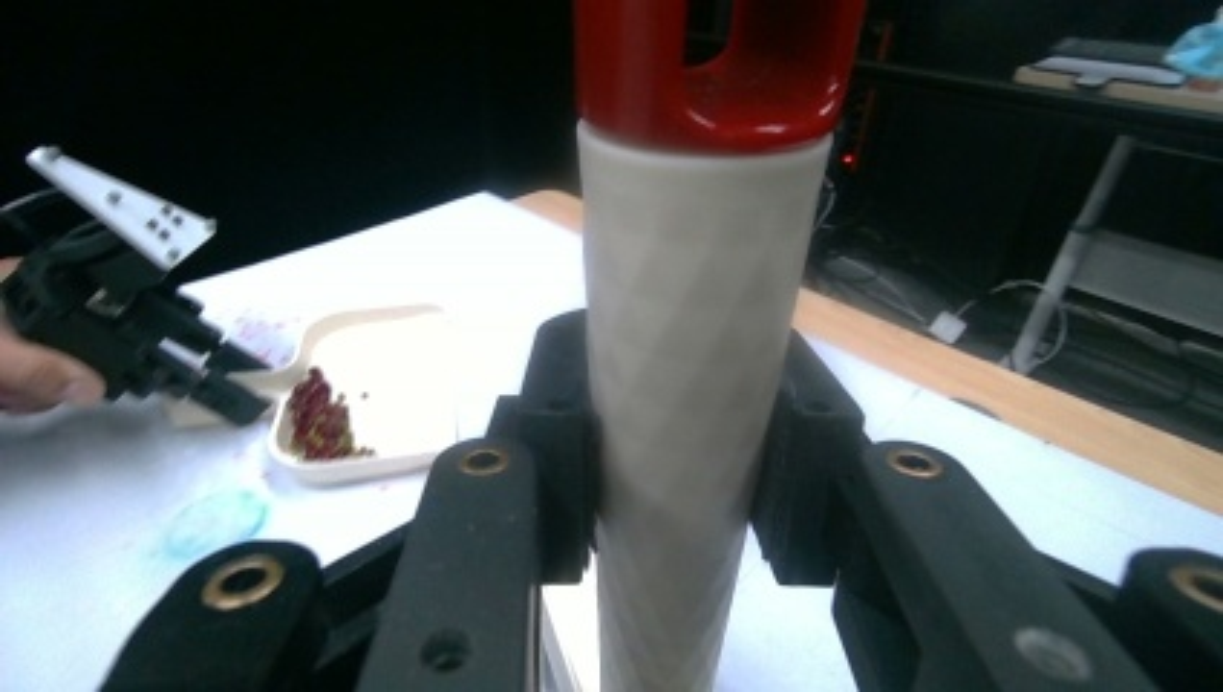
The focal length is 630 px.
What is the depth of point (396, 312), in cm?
49.9
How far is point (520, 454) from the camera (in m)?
0.073
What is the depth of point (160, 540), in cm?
32.4
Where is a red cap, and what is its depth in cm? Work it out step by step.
Position in the image: (754, 102)
Endpoints: (578, 76), (846, 76)
Span in pixels = 846 - 578 = 268 px
Real span ~ 2.5 cm
Depth = focal length * real span / span in pixels = 630 * 2.5 / 268 = 5.9 cm
